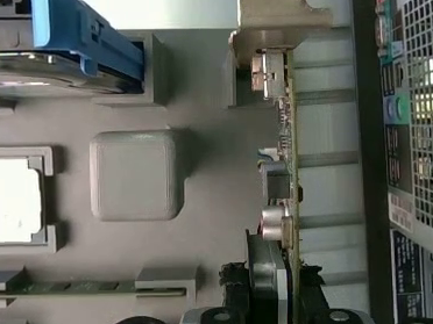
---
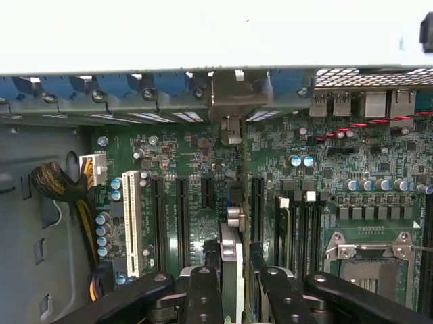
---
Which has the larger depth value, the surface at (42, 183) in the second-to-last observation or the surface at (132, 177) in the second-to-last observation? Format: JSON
{"result": "surface at (42, 183) in the second-to-last observation"}

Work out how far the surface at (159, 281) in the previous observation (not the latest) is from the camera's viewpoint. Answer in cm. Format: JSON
{"result_cm": 27.2}

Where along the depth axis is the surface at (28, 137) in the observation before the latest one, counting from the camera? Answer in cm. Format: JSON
{"result_cm": 29.0}

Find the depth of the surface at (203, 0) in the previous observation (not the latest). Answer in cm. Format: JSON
{"result_cm": 28.5}

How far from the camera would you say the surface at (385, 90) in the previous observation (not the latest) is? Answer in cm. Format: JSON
{"result_cm": 26.0}

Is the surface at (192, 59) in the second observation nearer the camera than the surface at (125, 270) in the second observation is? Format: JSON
{"result": true}

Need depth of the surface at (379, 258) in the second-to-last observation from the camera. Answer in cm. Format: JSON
{"result_cm": 27.8}

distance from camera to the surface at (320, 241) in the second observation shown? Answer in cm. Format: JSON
{"result_cm": 22.2}

